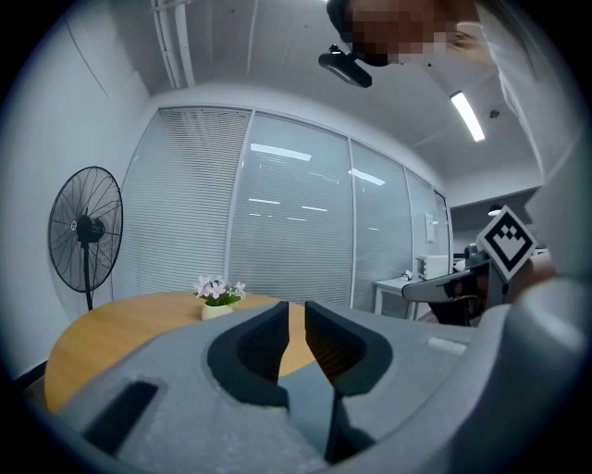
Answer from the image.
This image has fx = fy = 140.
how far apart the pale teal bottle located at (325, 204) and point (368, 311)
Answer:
Pale teal bottle not found.
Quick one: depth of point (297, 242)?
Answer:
~1113 mm.
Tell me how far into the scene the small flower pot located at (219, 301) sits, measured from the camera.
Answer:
~459 mm.
